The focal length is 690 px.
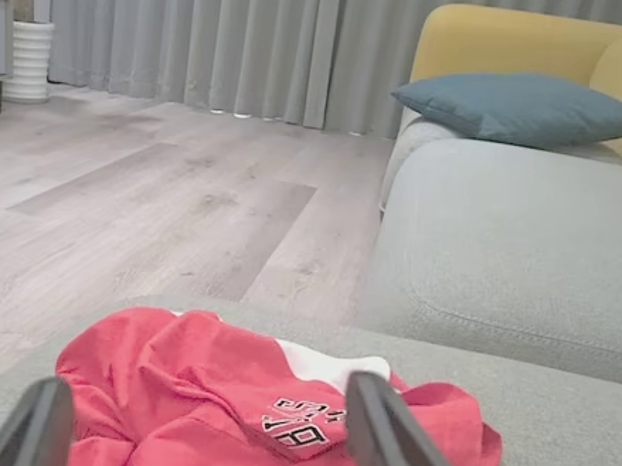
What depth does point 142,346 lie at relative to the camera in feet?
1.14

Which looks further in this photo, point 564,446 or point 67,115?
point 67,115

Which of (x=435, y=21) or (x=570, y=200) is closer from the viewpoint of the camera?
(x=570, y=200)

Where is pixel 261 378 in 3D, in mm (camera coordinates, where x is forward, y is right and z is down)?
(369, -26, 79)

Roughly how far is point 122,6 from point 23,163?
1.95m

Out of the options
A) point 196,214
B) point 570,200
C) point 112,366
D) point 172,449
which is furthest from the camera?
point 196,214

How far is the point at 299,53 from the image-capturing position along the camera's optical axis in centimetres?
385.4

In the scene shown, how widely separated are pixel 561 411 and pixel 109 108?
132.02 inches

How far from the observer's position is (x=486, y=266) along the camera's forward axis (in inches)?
31.06

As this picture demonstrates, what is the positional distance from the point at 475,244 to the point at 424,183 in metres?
0.41

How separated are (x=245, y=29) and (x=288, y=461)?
3.76 metres

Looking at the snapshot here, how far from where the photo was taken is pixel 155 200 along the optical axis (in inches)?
82.52

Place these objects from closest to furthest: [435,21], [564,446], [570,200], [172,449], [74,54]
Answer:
[172,449] < [564,446] < [570,200] < [435,21] < [74,54]

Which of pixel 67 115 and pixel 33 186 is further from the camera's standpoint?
pixel 67 115

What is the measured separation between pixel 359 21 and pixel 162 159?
1619mm

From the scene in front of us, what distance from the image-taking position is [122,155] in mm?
2580

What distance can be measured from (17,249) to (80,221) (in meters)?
0.28

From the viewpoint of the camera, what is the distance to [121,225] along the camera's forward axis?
1.81 meters

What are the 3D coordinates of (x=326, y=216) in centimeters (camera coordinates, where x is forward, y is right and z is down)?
(225.4, 4.5, -5.0)

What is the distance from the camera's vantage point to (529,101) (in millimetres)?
1833

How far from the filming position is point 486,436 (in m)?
0.38

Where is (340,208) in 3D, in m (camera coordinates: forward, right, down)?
(2.348, 0.093, -0.074)

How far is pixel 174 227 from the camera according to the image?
1885mm
